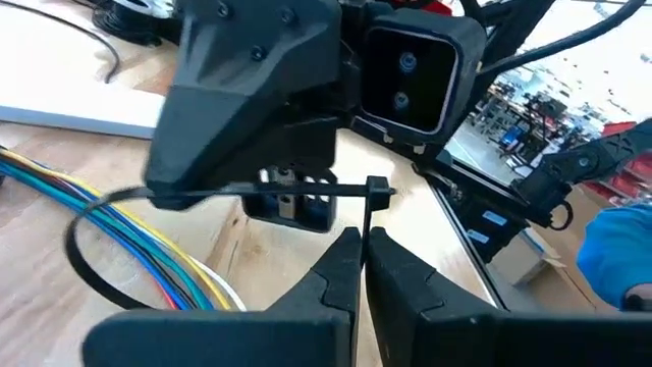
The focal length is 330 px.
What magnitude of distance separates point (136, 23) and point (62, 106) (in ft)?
0.669

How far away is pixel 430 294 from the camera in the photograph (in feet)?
0.208

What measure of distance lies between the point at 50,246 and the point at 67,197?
0.089 feet

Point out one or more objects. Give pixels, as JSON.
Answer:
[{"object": "zip tie", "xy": [255, 191]}, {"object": "cables", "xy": [153, 254]}]

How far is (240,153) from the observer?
4.24 inches

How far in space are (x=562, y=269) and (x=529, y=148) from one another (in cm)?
160.5

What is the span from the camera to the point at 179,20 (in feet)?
1.293

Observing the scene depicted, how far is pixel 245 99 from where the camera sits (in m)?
0.103

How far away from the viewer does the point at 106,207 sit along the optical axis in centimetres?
16.2

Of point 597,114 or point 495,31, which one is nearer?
point 495,31

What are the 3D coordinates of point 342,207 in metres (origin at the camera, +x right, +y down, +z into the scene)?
(0.012, 0.019, 0.288)

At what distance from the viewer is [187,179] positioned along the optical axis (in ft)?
0.295

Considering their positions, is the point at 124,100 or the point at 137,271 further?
the point at 124,100

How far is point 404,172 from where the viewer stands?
452 millimetres

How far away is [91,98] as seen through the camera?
215 millimetres

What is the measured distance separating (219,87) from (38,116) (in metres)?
0.150

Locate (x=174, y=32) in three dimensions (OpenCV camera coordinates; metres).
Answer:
(-0.188, -0.188, 0.400)

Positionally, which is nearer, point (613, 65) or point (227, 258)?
point (227, 258)
